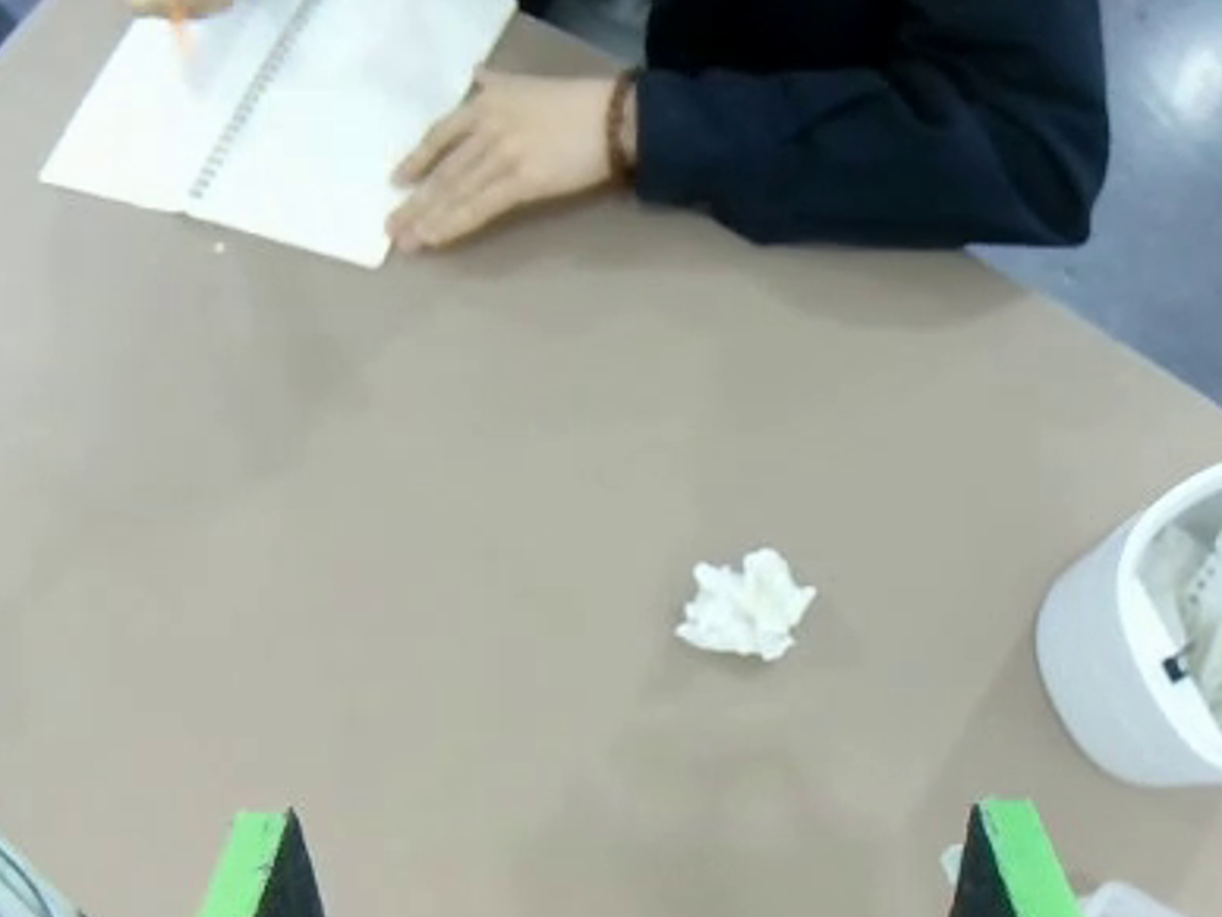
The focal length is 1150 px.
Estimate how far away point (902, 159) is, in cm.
57.3
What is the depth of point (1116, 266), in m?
1.623
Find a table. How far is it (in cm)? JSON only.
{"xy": [206, 477], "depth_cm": 60.5}
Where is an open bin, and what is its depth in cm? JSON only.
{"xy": [1210, 612], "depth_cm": 53.0}
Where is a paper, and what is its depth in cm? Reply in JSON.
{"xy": [751, 606], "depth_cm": 58.8}
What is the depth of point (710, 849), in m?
0.566
